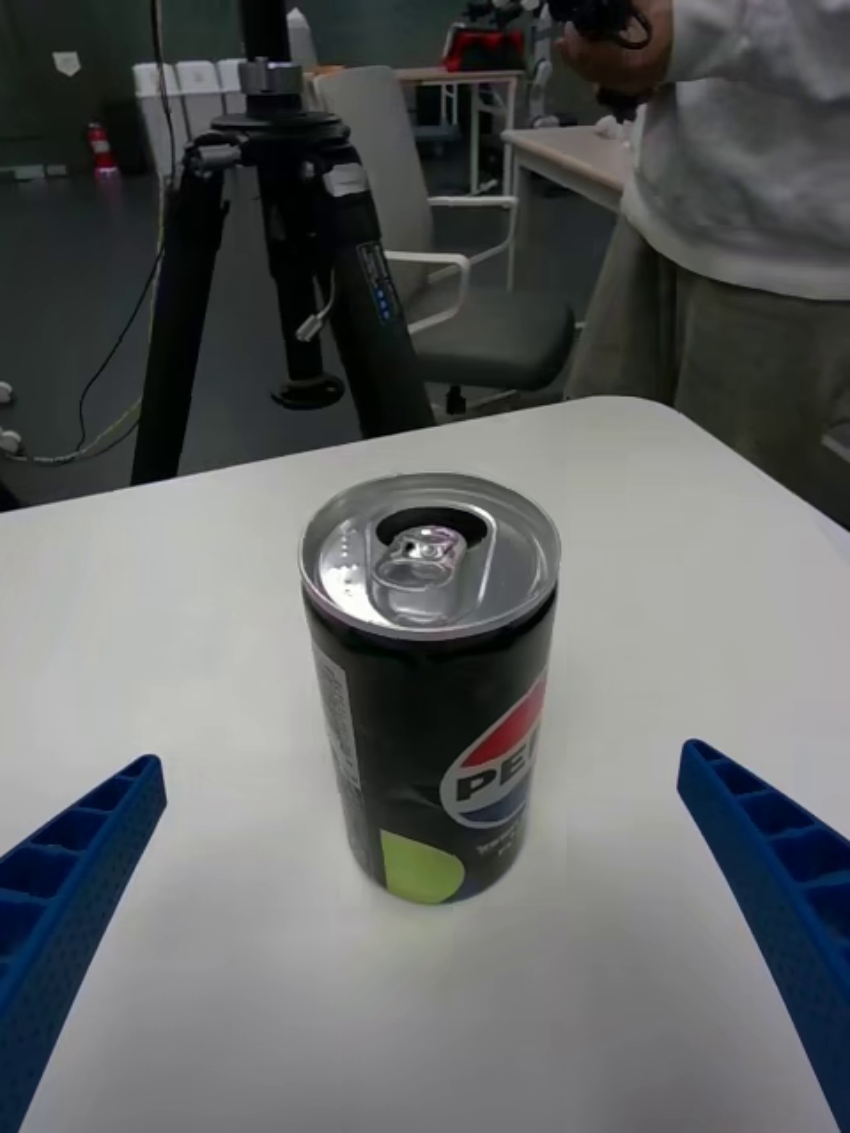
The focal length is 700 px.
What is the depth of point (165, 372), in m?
0.582
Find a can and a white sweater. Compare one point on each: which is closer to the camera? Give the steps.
Can: at (431, 691), depth ≈ 12.8 cm
White sweater: at (746, 161), depth ≈ 72.2 cm
Depths: 12.8 < 72.2
Closer: can
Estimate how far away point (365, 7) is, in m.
4.955
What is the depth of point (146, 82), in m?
5.151
